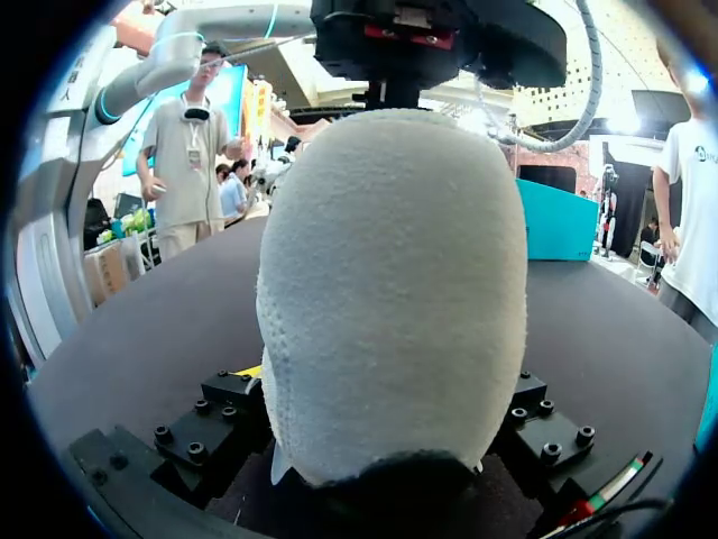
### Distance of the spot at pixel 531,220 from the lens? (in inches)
13 in

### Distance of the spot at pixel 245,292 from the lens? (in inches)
9 in

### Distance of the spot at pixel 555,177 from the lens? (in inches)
156 in

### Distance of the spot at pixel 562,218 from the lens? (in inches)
13 in

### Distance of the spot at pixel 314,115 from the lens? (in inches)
206 in

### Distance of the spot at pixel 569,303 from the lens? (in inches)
8 in

